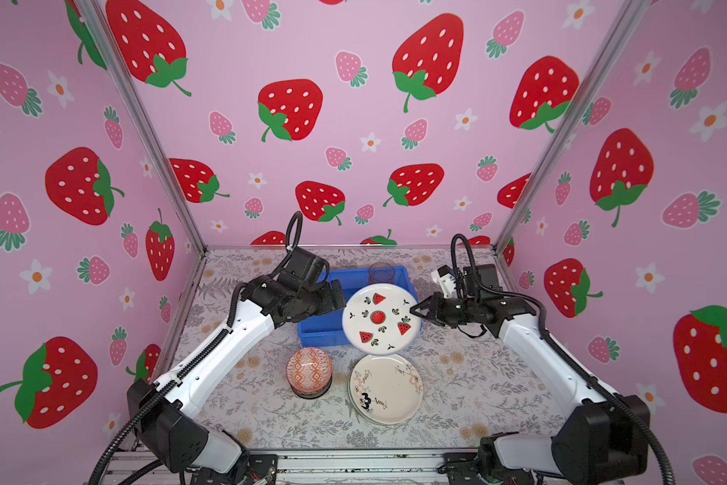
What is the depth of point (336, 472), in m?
0.769
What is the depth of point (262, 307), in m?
0.501
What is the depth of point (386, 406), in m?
0.838
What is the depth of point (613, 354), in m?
0.762
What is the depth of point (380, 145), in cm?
96.6
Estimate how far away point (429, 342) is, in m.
0.980
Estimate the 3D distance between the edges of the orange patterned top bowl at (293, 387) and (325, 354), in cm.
11.8
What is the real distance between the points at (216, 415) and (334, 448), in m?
0.326
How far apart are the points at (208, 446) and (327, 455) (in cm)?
36.1
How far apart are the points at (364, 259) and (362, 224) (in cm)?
13.5
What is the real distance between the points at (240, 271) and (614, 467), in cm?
107.5
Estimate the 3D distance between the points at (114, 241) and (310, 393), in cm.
65.0
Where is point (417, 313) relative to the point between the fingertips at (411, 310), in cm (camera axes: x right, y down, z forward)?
0.7, 0.5, -2.8
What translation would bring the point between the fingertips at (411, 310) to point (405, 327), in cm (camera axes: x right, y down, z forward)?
-2.2, 4.2, -2.1
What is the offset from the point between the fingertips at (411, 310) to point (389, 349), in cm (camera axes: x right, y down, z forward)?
-6.6, 9.2, -4.4
